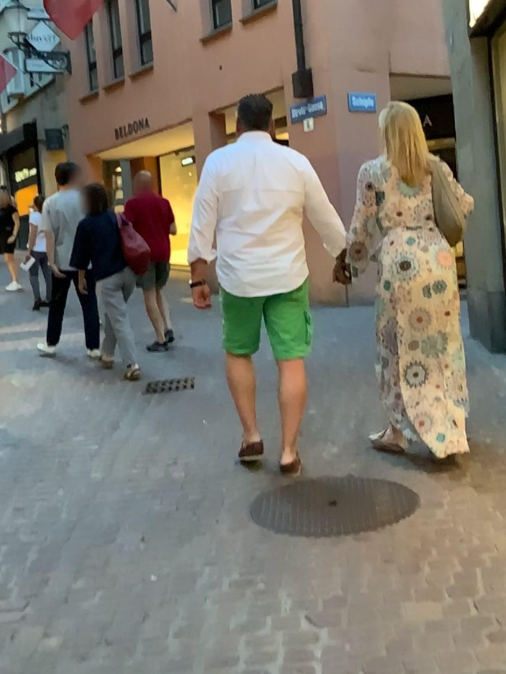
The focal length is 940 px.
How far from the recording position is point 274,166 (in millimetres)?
4251

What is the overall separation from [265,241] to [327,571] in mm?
1581

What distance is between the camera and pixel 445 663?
2584 mm

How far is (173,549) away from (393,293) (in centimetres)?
154

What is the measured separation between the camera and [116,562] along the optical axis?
11.7 feet

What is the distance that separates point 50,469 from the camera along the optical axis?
16.0ft

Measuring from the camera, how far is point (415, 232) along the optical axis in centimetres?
428

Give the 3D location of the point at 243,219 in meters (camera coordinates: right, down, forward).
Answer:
(-0.04, -0.54, 4.25)

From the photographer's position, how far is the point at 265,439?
4.60 m

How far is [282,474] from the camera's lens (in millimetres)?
4463

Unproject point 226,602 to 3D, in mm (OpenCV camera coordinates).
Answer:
(-87, 863, 3139)

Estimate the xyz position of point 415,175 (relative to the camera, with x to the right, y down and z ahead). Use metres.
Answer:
(0.75, -0.75, 4.30)

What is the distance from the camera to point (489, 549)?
332 centimetres

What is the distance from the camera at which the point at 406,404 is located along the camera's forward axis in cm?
438
